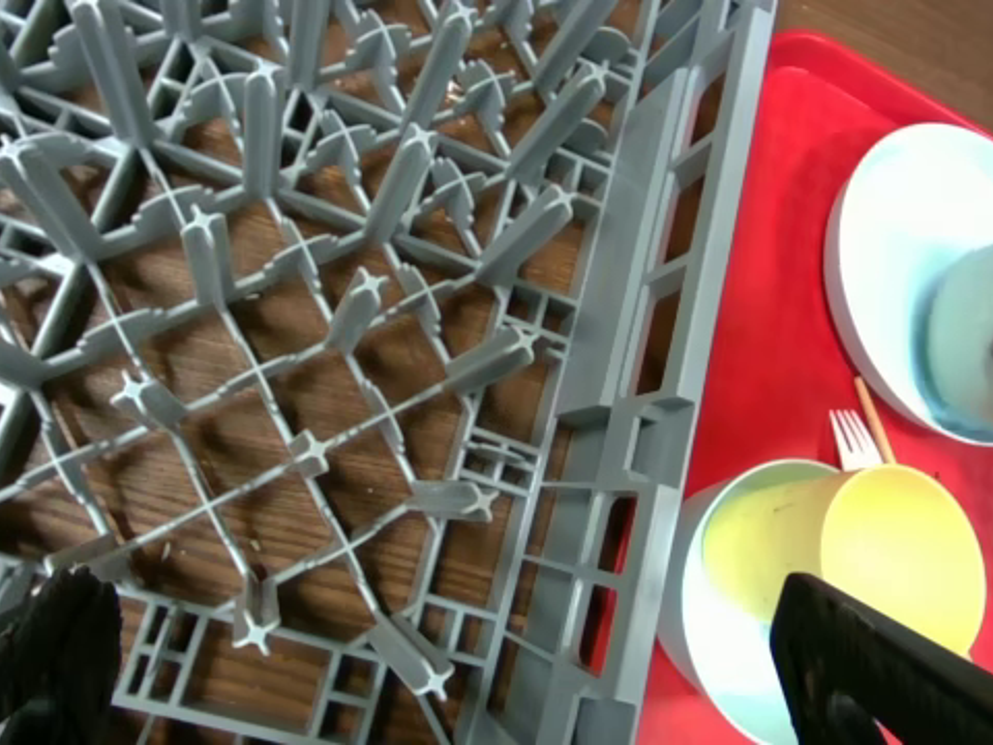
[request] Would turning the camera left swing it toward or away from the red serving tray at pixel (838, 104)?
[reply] Away from.
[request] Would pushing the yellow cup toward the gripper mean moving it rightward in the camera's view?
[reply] No.
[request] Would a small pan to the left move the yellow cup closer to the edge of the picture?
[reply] Yes.
